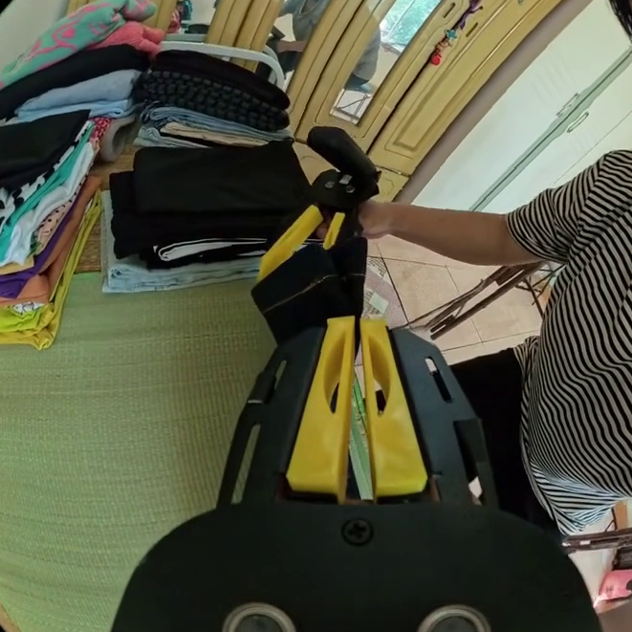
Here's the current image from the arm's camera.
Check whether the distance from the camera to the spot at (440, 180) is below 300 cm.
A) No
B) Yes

B) Yes

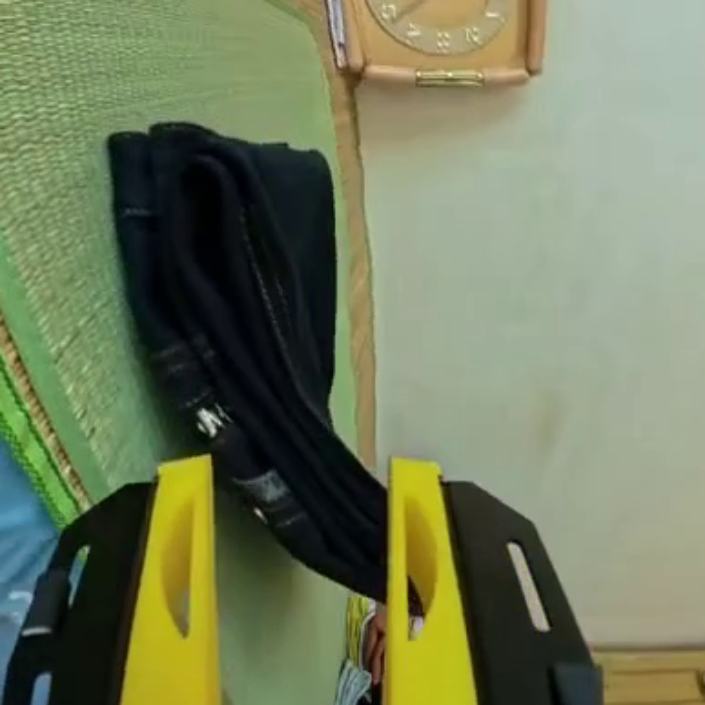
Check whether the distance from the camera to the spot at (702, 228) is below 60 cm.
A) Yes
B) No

B) No

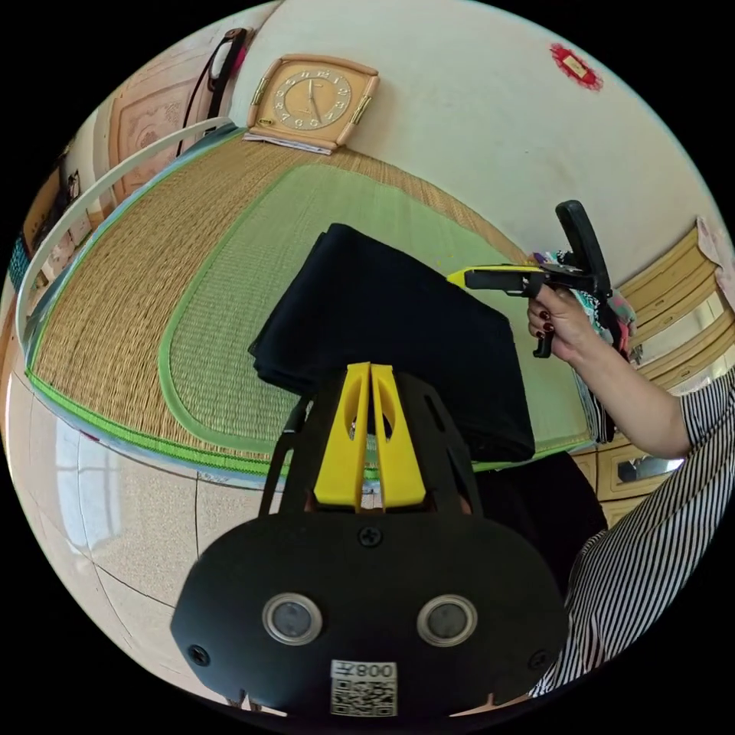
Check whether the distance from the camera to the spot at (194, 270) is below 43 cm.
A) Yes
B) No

A) Yes

